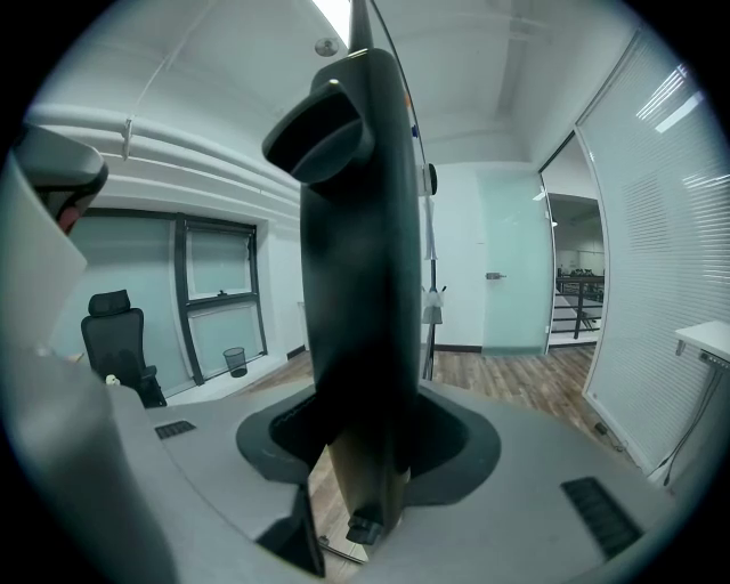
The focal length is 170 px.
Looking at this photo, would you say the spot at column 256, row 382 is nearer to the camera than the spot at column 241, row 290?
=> yes
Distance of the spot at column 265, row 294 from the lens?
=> 1.95 m
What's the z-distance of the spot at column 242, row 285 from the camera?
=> 1.87 m
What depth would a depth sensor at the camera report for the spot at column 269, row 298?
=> 1.92 m
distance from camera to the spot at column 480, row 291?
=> 1.90 m
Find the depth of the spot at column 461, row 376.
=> 1.55 m
